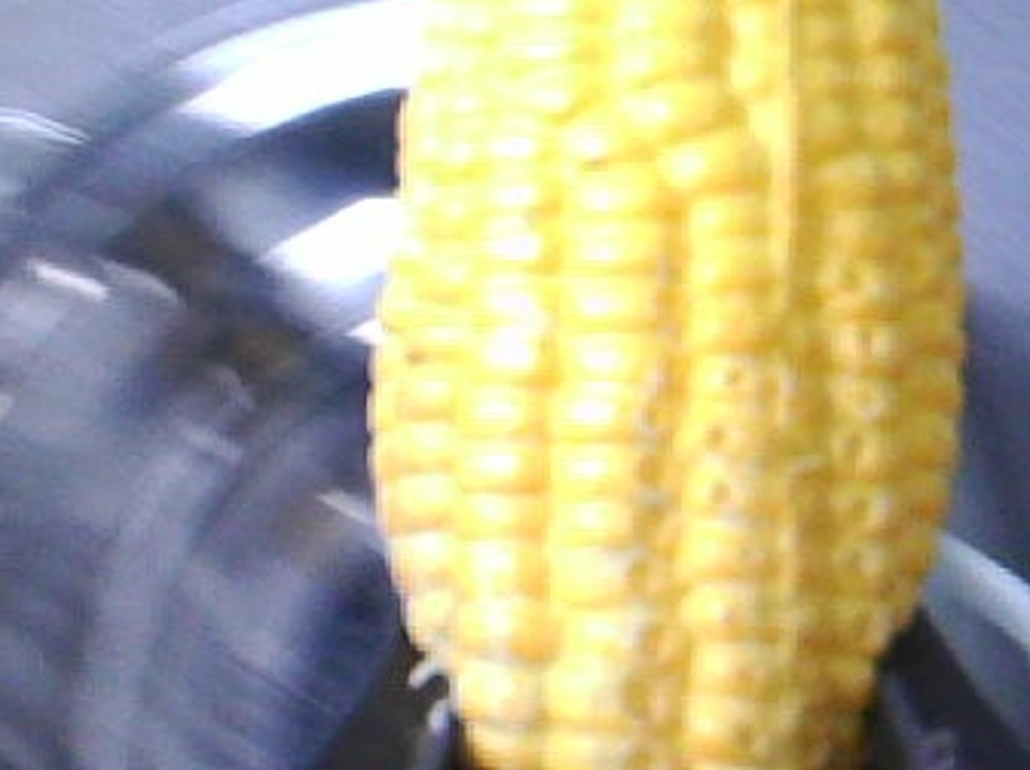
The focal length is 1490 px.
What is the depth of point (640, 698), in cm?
8.4
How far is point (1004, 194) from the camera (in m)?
0.45
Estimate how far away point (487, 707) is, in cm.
8.8
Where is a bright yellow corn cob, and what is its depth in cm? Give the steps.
Pixel: (673, 349)
Endpoints: (383, 351), (958, 351)
Apparent size = 958 - 383 = 575 px
Actual size ≈ 3.7 cm
Distance from the camera = focal length · actual size / apparent size = 1490 · 3.7 / 575 = 9.6 cm
